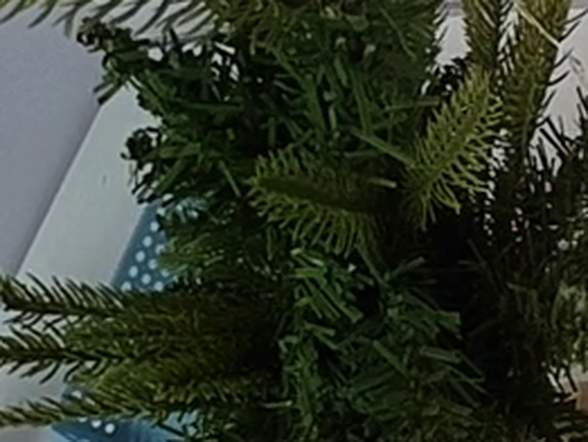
Which is nearer to us in this shot, pixel (460, 177) or pixel (350, 10)?
A) pixel (460, 177) B) pixel (350, 10)
Answer: B)
Please compare pixel (312, 278) and pixel (219, 32) and say which is nearer to the camera.
A) pixel (312, 278) B) pixel (219, 32)
Answer: B)
Which is farther from the spot the photo was taken from, pixel (16, 258) or pixel (206, 325)?
A) pixel (206, 325) B) pixel (16, 258)
Answer: B)
Range to pixel (348, 337)?
A) 199 mm B) 378 mm C) 105 mm D) 717 mm
Answer: A)
How far is pixel (460, 177) to pixel (312, 278)?
A) 85 mm B) 52 mm
Answer: B)
